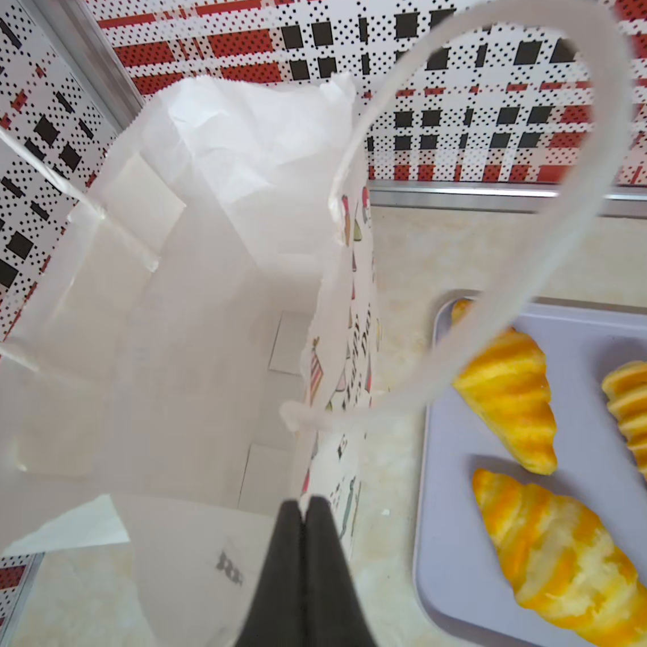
### If a vertical line through the gripper splits the frame and I delete the piece holding the croissant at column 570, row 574, is it the right or left piece that gets deleted?
Right.

### Right or left: which direction should I push the croissant to widen its gap from the photo's centre line?
Right.

